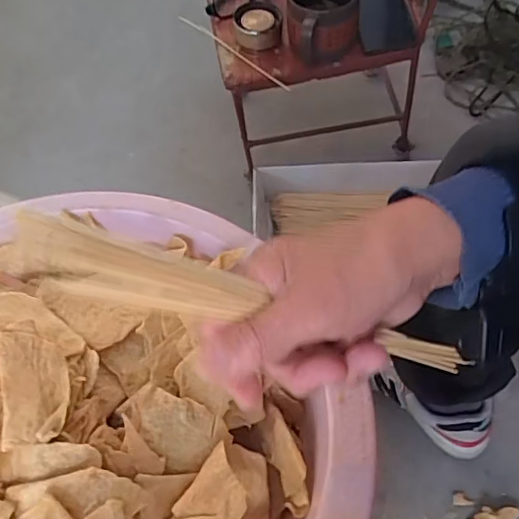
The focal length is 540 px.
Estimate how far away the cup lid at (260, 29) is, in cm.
75.3
